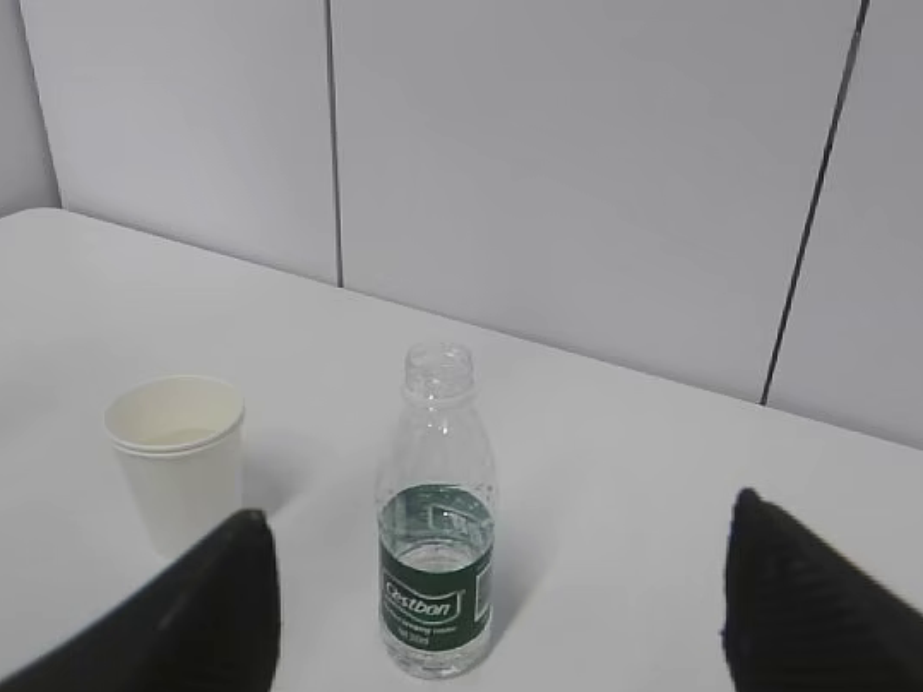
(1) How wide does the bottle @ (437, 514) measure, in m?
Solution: Around 0.056 m.
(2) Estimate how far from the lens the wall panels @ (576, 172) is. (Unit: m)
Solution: Around 0.670 m.
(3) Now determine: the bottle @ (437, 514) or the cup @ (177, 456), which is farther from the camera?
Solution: The cup.
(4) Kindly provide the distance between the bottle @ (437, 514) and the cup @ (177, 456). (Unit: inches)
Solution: Around 6.5 in.
